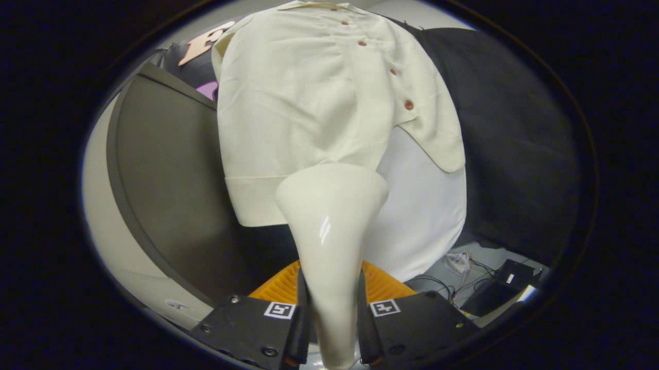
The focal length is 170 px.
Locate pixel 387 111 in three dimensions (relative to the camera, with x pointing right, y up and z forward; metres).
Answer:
(0.073, 0.123, 0.194)

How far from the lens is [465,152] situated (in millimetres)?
745

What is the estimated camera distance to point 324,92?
0.169 metres

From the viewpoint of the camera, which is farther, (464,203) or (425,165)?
(464,203)

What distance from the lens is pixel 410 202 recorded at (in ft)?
0.808

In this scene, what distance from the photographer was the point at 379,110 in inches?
7.53

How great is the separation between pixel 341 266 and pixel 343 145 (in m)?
0.149

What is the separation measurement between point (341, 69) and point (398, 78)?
0.324 feet

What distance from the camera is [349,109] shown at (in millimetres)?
181

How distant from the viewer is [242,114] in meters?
0.152

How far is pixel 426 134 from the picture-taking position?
0.738 feet

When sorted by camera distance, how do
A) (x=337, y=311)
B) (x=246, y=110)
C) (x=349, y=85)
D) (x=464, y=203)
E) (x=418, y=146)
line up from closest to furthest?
(x=337, y=311) < (x=246, y=110) < (x=349, y=85) < (x=418, y=146) < (x=464, y=203)

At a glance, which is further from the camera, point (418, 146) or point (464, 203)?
point (464, 203)

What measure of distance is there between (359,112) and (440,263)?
1362 mm

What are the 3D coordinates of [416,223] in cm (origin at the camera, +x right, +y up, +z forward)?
(14.3, -6.3, 25.8)

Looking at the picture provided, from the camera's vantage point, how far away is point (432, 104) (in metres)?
0.218

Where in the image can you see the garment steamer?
(332, 226)

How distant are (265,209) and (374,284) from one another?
0.143 metres
